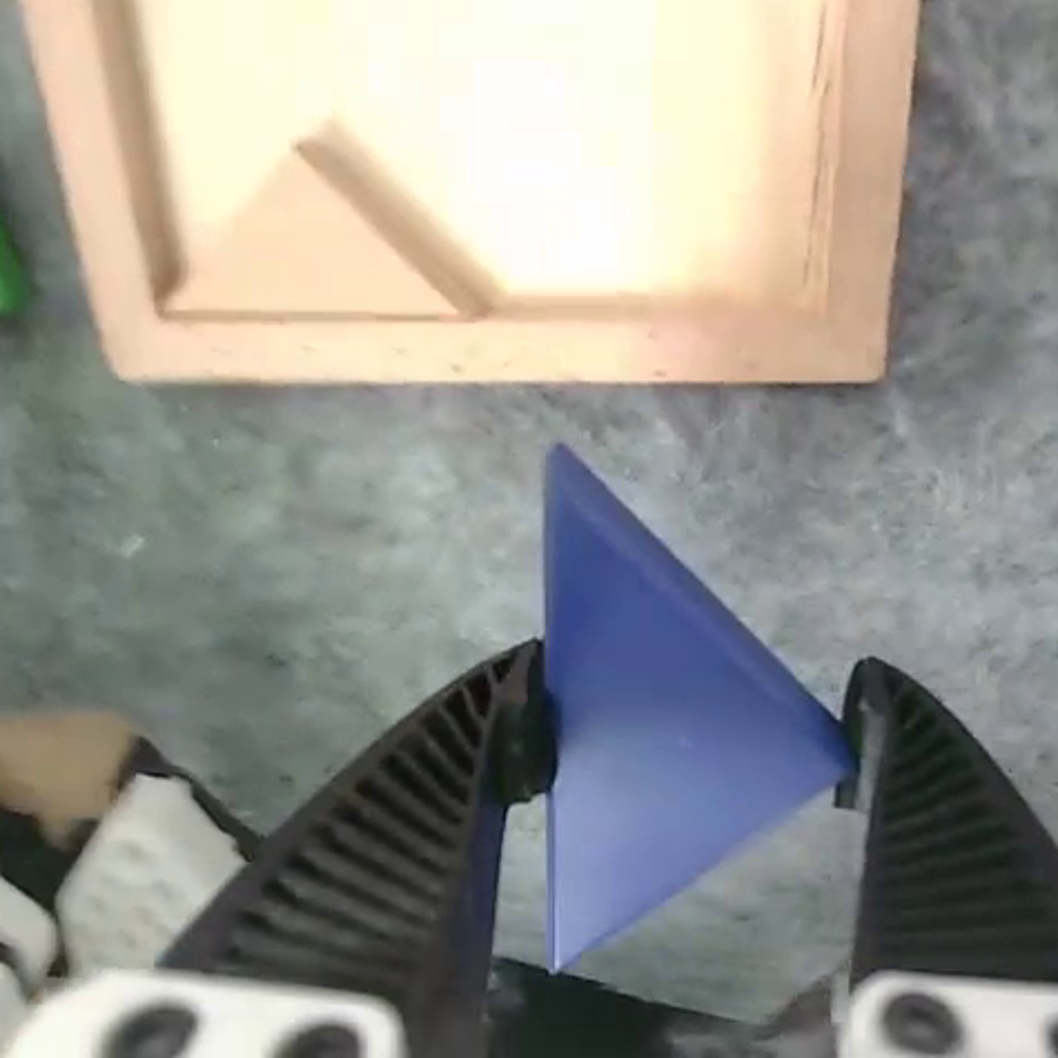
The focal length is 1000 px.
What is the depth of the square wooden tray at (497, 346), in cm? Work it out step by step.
Real size ≈ 12.6 cm
Opposite edges: (63, 185), (903, 185)
Size in pixels = 903 − 63 = 840 px
Depth = focal length × real size ÷ size in pixels = 1000 × 12.6 ÷ 840 = 15.0 cm
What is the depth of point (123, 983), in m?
0.074
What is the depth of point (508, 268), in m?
0.161
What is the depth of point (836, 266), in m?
0.158
